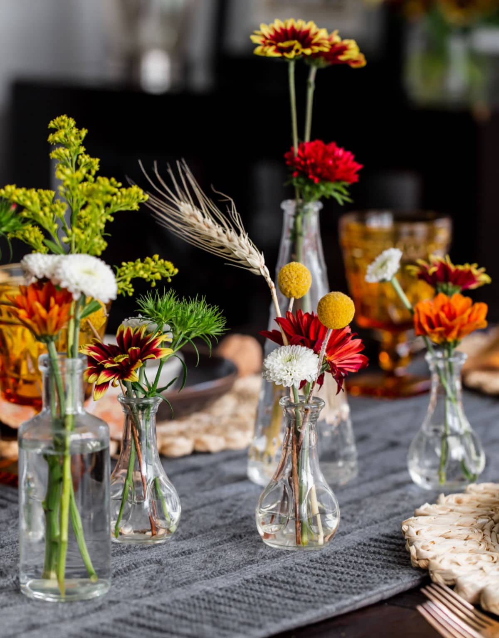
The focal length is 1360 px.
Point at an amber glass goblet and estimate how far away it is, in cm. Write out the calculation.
Position in the image: (384, 296)
Opposite edges: (385, 395), (393, 212)
Size in the image = √((393 - 385)² + (395 - 212)²) = 183 px
True size ≈ 16.6 cm
Distance = focal length × true size / size in the image = 1360 × 16.6 / 183 = 123.4 cm
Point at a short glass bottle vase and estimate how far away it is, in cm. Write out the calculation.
Position in the image: (64, 491)
Opposite edges: (62, 355), (66, 600)
Size in the image = √((66 - 62)² + (600 - 355)²) = 245 px
True size ≈ 13.9 cm
Distance = focal length × true size / size in the image = 1360 × 13.9 / 245 = 77.2 cm
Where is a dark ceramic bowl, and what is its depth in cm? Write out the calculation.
Position in the image: (199, 385)
Opposite edges: (158, 419), (228, 360)
Size in the image = √((228 - 158)² + (419 - 360)²) = 92 px
True size ≈ 7.4 cm
Distance = focal length × true size / size in the image = 1360 × 7.4 / 92 = 109.4 cm
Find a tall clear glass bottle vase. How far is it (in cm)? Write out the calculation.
Position in the image: (270, 395)
Opposite edges: (301, 203), (330, 483)
Size in the image = √((330 - 301)² + (483 - 203)²) = 281 px
True size ≈ 20.1 cm
Distance = focal length × true size / size in the image = 1360 × 20.1 / 281 = 97.3 cm
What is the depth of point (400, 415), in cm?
115.9
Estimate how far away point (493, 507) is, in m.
0.883
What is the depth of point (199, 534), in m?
0.875
